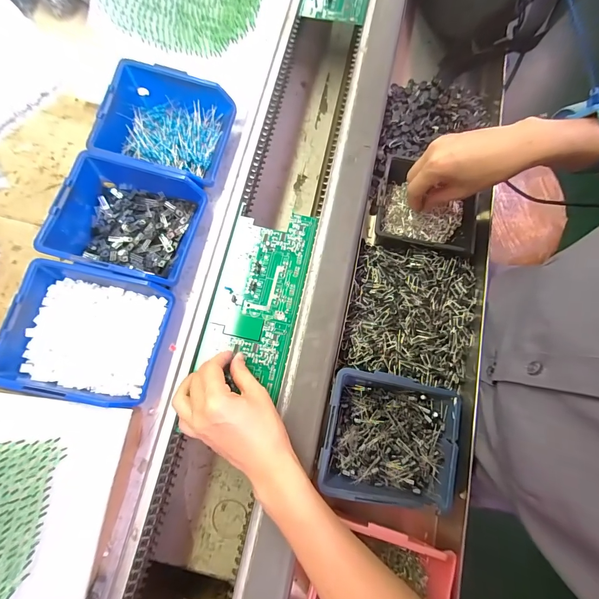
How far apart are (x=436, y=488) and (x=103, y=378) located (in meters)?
0.353

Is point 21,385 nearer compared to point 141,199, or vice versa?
point 21,385

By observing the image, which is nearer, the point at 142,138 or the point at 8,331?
the point at 8,331

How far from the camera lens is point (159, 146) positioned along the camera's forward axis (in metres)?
0.375

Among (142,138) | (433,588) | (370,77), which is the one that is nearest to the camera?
(433,588)

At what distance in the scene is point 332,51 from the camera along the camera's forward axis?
0.573 meters

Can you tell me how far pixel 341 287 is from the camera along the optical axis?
353 millimetres

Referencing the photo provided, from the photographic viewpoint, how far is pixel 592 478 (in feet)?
0.625

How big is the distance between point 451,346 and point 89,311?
0.395m

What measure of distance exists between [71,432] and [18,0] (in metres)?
0.562

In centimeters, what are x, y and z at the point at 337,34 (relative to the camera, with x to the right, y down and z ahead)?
(6.8, -47.0, 56.8)

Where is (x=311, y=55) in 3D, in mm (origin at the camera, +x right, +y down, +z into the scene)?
(22, -440, 576)

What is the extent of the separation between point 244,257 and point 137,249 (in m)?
0.117

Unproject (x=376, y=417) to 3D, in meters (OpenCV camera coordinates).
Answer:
(0.085, 0.131, 0.354)

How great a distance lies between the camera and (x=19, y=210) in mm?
374

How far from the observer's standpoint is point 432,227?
40.2 centimetres

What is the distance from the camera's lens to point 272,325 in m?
0.356

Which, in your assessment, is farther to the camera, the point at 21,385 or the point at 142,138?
the point at 142,138

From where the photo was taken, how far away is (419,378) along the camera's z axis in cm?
36.7

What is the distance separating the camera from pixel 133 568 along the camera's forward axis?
0.300 meters

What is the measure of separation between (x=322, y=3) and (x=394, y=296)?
0.438m

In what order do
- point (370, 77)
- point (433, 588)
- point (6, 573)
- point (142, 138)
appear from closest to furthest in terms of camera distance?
point (6, 573) < point (433, 588) < point (142, 138) < point (370, 77)

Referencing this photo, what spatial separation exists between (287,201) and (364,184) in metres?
0.159
